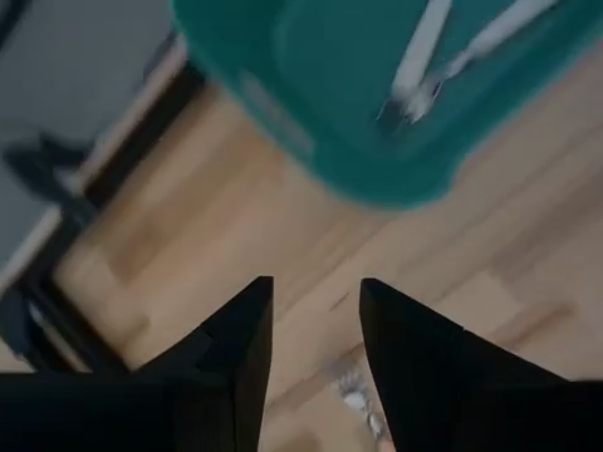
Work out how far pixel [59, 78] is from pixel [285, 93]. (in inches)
53.1 in

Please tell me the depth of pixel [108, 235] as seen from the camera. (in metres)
0.369 m

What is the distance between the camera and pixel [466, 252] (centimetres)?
30.5 cm

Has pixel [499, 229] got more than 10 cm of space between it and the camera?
yes

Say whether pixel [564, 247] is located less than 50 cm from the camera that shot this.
yes

